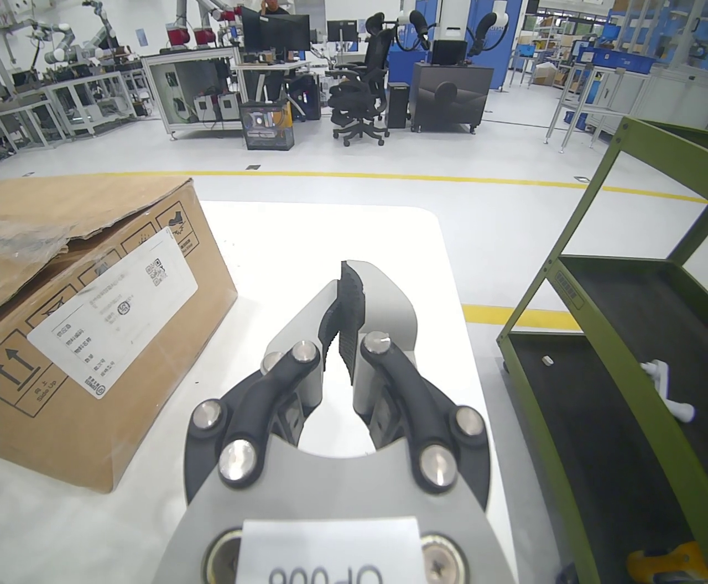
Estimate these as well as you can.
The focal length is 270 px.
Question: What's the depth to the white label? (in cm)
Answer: 19.0 centimeters

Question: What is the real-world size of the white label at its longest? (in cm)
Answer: 12.6 centimeters

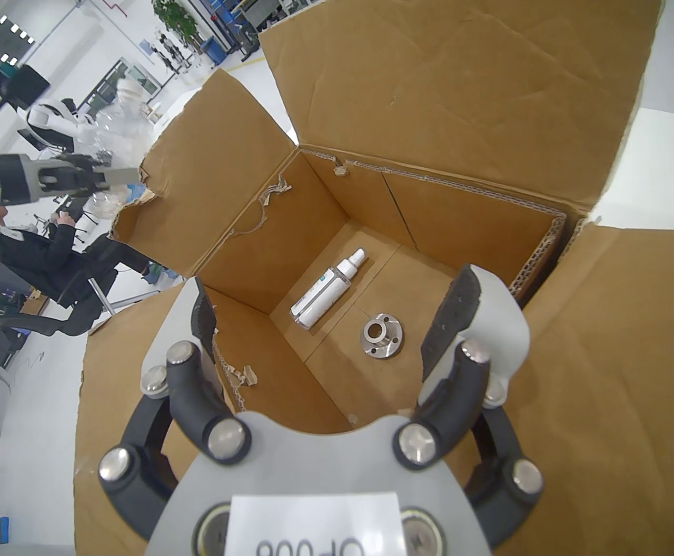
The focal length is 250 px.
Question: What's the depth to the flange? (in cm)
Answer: 29.1 centimeters

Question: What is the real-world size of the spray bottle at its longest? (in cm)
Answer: 13.8 centimeters

